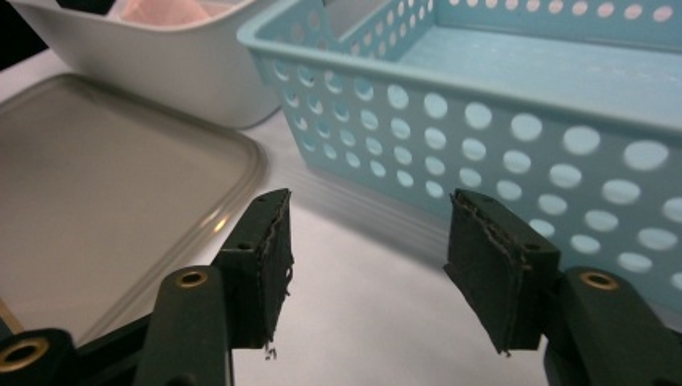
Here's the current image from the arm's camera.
| farthest of point column 529, row 61 and point column 642, row 277 | point column 529, row 61 |
| distant one of point column 382, row 299, point column 21, row 230 | point column 21, row 230 |
| sensor-to-point column 451, row 182 distance (inches) | 6 |
| 3D distance between point column 382, row 299 and point column 145, row 57 (inches) | 9 |
